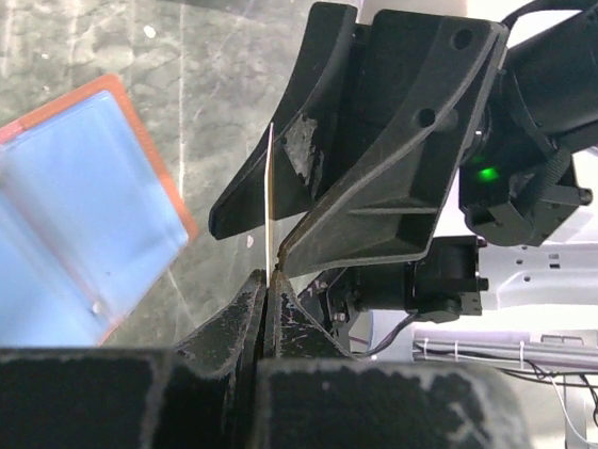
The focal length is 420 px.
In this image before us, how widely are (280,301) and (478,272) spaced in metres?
0.362

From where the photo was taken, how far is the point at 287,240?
151 mm

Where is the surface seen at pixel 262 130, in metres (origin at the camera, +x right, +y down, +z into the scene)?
(-0.031, -0.080, 0.356)

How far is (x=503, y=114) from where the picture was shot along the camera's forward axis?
23.6 centimetres

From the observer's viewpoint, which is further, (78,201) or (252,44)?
(252,44)

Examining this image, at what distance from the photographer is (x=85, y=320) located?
7.48 inches

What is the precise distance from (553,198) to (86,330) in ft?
0.913

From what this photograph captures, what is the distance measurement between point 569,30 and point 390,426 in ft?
0.772

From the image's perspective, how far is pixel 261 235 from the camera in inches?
13.51

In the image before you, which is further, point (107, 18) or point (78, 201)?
point (107, 18)

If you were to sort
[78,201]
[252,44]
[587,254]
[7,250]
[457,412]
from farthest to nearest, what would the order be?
[587,254], [252,44], [78,201], [7,250], [457,412]

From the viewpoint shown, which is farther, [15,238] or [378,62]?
[378,62]

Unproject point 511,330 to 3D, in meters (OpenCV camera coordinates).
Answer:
(0.388, 0.193, 0.766)

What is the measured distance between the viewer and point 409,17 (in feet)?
0.603

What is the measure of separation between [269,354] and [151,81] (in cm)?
21.8

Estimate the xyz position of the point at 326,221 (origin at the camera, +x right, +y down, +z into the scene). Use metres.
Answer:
(0.010, -0.001, 0.156)

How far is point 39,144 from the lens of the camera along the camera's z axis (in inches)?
7.03

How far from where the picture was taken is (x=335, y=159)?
0.216 meters

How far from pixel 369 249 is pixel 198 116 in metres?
0.162

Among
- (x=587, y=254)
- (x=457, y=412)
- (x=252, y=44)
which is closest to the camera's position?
(x=457, y=412)

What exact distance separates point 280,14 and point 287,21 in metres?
0.012

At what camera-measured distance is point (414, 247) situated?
19.5cm

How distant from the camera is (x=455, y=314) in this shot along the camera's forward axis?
1.386ft
